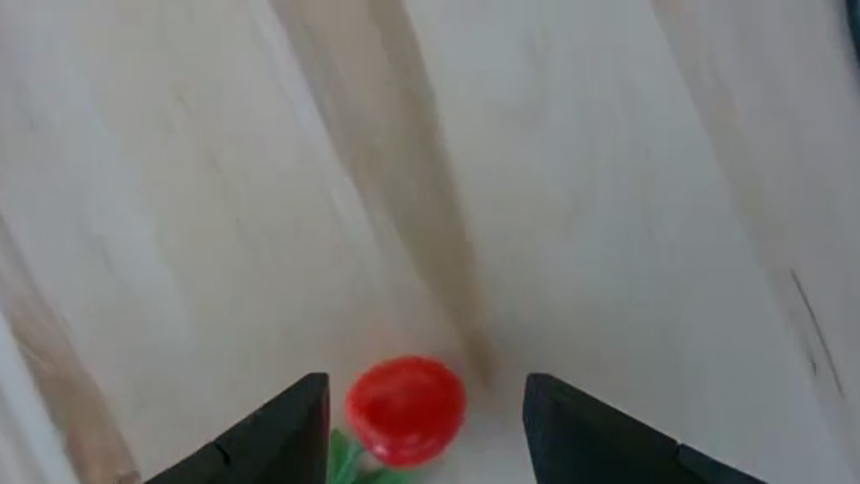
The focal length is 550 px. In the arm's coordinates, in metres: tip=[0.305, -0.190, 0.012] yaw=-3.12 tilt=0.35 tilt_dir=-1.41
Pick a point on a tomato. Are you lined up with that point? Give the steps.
Tomato: pixel (405, 397)
Spot straight below the gripper: (438, 397)
Error right in the picture ~ -0.007 m
Error up in the picture ~ 0.000 m
Picture right, in the arm's axes = (cos(yaw), sin(yaw)) = (cos(-3.12), sin(-3.12)) = (-1.000, -0.022)
Picture up, in the arm's axes = (-sin(yaw), cos(yaw)) = (0.022, -1.000)
Move = error right * picture right + error up * picture up = -0.007 * (-1.000, -0.022) + 0.000 * (0.022, -1.000) = (0.007, 0.000) m
Goal = tip + move = (0.305, -0.190) + (0.007, 0.000) = (0.312, -0.190) m
Distance to move = sqrt(0.007**2 + 0.000**2) = 0.007 m
Lined up (within 0.02 m)? 0.007 < 0.02, so yes
